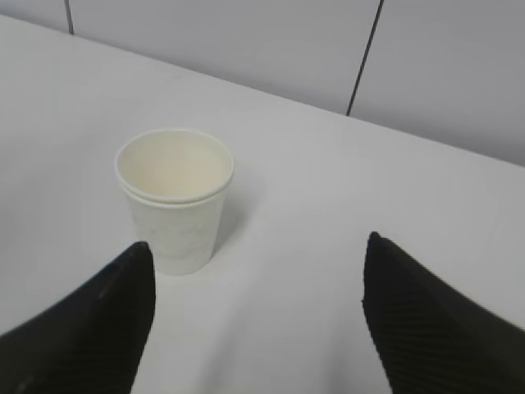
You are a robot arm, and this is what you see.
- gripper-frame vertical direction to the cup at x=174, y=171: down
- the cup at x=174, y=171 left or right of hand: left
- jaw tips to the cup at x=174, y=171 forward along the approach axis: 0.167 metres
